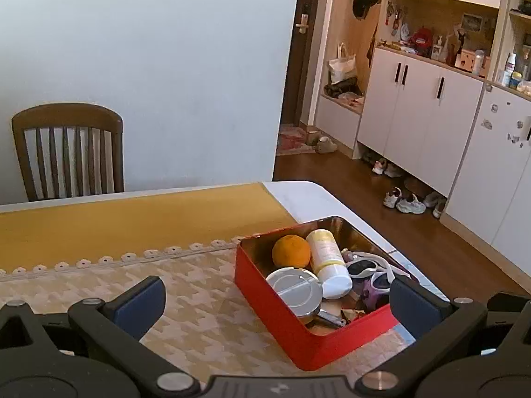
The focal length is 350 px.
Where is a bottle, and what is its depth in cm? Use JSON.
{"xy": [329, 268], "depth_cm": 44.1}
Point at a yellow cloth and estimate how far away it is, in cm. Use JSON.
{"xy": [86, 230], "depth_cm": 50.5}
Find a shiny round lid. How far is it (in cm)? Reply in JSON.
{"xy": [300, 289], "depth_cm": 41.1}
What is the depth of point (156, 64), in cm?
112.8
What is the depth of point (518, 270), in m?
1.64
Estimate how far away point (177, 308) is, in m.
0.41
